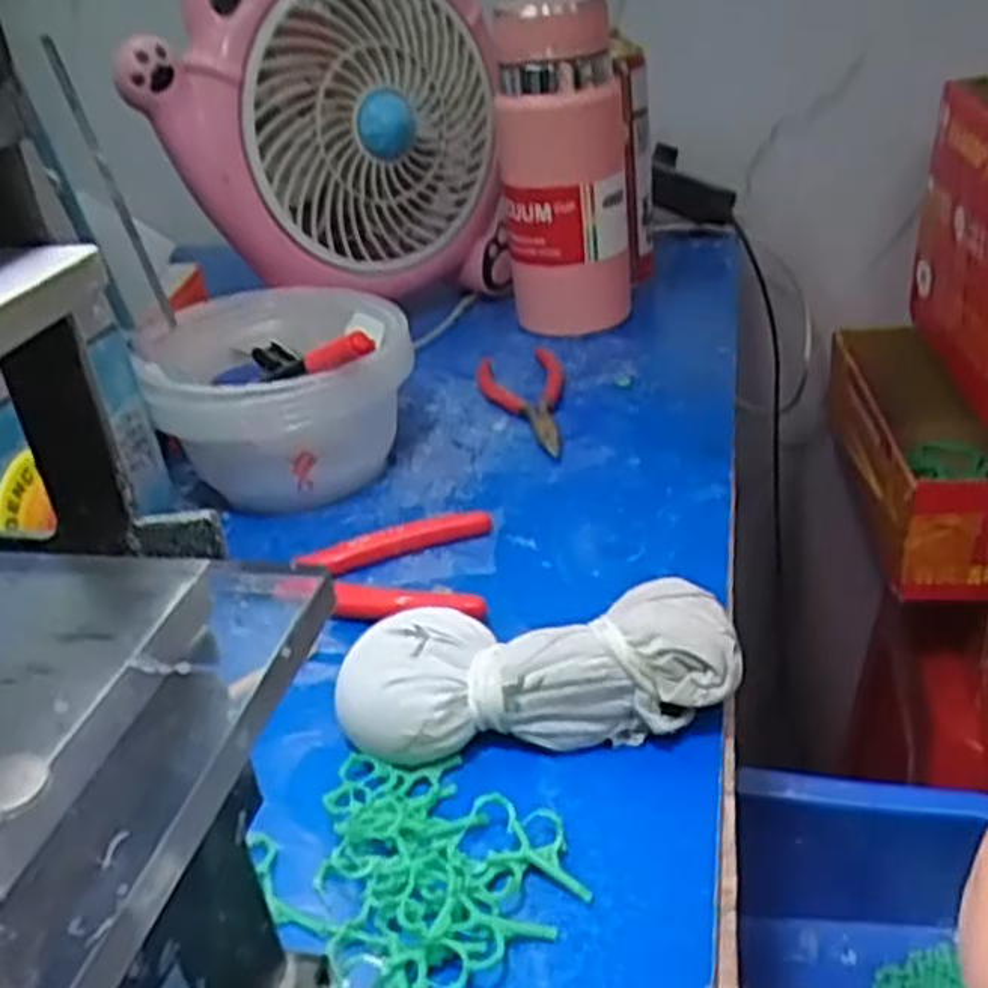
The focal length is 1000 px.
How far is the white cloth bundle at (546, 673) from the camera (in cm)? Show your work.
Edge pixels: (335, 704), (742, 653)
True size ≈ 14.5 cm
Size in the image = √((742 - 335)² + (704 - 653)²) = 410 px
Distance from the camera = focal length × true size / size in the image = 1000 × 14.5 / 410 = 35.4 cm
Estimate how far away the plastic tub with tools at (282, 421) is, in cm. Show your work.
Edge pixels: (132, 366), (414, 366)
True size ≈ 14.6 cm
Size in the image = 414 - 132 = 282 px
Distance from the camera = focal length × true size / size in the image = 1000 × 14.6 / 282 = 51.8 cm
